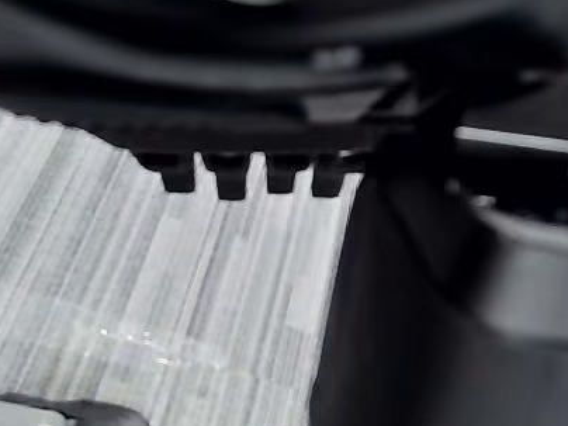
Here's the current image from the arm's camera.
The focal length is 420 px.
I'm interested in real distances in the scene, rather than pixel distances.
Measured point to point, the point at (257,419) and the point at (485,197) are 56 centimetres apart.
The range from the camera to the point at (61,272) is 52 centimetres.
The camera is separated from the point at (485,197) by 5 centimetres.
The point at (515,392) sits 4 centimetres from the camera.
Given the point at (0,307) and the point at (415,416), the farther one from the lens is the point at (0,307).
